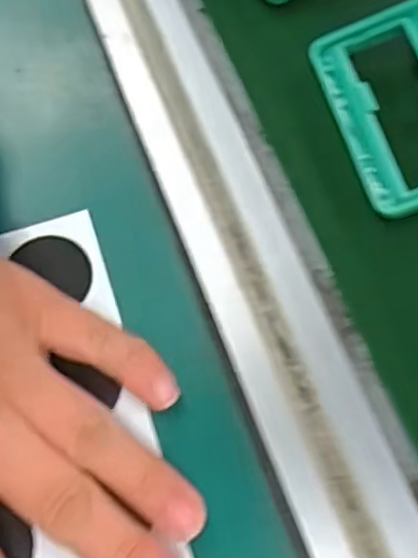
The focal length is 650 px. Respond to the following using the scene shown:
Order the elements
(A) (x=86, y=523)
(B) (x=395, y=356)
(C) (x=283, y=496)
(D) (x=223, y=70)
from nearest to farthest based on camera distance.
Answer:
(A) (x=86, y=523) → (C) (x=283, y=496) → (B) (x=395, y=356) → (D) (x=223, y=70)

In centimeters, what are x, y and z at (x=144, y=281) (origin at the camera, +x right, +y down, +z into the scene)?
(-2.3, 0.0, 23.7)

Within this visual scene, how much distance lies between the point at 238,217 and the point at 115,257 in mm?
47

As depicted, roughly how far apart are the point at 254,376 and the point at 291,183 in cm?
7.7

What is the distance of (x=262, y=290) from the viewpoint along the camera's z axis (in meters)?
0.232

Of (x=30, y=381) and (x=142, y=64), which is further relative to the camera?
(x=142, y=64)

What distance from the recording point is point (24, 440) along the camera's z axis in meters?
0.194

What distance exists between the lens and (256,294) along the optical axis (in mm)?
231

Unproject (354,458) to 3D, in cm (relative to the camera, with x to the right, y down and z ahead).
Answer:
(4.7, 5.7, 21.8)

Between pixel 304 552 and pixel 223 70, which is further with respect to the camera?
pixel 223 70

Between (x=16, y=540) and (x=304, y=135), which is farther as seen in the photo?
(x=304, y=135)

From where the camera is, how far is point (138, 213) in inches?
9.54

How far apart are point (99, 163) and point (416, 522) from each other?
16.5cm

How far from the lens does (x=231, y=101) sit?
0.260 meters

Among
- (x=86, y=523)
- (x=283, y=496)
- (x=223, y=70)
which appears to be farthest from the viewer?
(x=223, y=70)

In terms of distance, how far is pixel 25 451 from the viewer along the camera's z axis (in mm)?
194

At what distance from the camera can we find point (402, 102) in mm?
256

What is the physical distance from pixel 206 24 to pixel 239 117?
49mm

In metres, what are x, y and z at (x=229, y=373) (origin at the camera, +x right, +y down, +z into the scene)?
(0.007, 0.031, 0.225)

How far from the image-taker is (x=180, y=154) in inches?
9.56

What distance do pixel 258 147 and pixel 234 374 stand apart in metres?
0.090

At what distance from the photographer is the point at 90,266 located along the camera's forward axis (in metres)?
0.233

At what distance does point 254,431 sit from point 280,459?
0.012m
